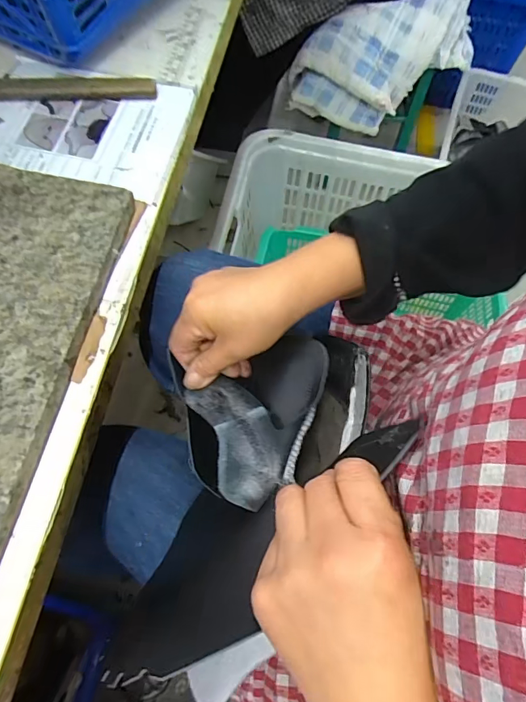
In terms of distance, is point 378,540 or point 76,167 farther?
point 76,167

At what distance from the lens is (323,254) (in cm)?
32.6

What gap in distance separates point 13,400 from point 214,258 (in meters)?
0.25

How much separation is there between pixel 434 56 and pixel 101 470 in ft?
3.81

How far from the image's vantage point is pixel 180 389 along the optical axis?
0.37m

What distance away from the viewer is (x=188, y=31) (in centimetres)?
58.1

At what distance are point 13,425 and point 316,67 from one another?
1.08 metres

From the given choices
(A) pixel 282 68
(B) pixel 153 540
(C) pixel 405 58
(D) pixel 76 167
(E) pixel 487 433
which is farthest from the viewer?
(A) pixel 282 68

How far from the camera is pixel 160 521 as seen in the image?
16.36 inches

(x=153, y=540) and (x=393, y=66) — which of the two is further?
(x=393, y=66)

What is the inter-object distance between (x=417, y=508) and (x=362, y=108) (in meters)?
1.16

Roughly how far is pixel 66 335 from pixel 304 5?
3.483 feet

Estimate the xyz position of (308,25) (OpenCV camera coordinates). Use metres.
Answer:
(0.109, -0.775, 1.077)

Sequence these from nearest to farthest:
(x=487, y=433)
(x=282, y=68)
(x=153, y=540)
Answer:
(x=487, y=433)
(x=153, y=540)
(x=282, y=68)

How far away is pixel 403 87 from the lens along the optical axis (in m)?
1.09

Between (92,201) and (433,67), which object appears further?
(433,67)

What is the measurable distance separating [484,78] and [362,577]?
1.67 metres

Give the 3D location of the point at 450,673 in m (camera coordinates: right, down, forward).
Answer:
(0.069, 0.118, 0.156)

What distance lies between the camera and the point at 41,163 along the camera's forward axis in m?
0.47

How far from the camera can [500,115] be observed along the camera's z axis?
1.50m

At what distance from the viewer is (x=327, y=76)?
1069mm

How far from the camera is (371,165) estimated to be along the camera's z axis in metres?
1.01

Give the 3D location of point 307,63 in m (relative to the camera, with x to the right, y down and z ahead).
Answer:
(0.105, -0.670, 1.055)
